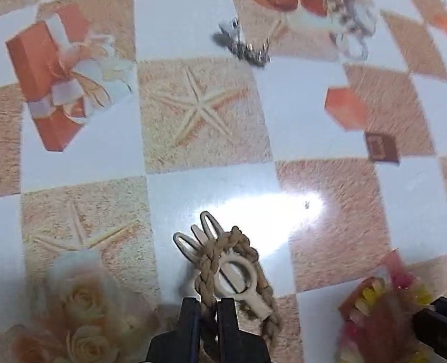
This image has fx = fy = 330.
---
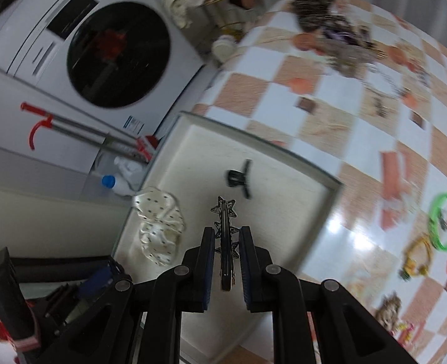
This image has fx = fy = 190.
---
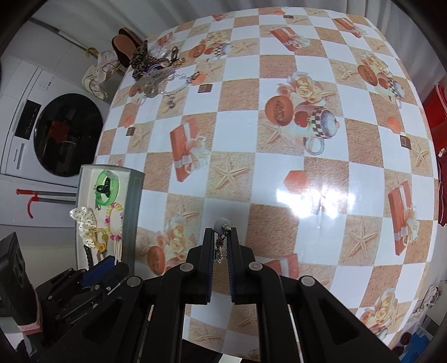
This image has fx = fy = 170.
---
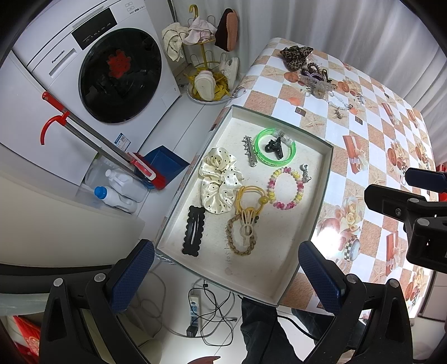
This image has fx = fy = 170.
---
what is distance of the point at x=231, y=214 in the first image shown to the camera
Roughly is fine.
6 inches
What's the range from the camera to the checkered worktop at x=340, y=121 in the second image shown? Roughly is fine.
8 inches
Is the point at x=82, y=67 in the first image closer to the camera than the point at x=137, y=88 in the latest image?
yes
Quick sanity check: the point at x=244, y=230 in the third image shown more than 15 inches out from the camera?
no
